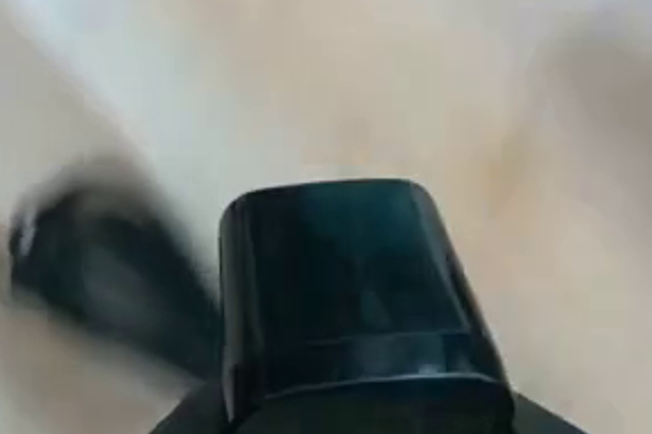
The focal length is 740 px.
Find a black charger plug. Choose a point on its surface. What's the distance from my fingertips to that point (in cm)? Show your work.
Where the fingertips would meet: at (370, 423), depth ≈ 10.9 cm
Black charger plug: at (370, 394), depth ≈ 7.8 cm
Ahead = object depth − fingertip depth = 7.8 − 10.9 = -3.1 cm
Right of the fingertips ≈ -0.3 cm
Down from the fingertips ≈ -0.8 cm
Straight-line distance = √(ahead² + right² + down²) = √((-3.1)² + (-0.3)² + (-0.8)²) = 3.2 cm
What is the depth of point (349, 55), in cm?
21.4
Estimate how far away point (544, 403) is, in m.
0.199
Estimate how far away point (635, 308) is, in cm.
20.0
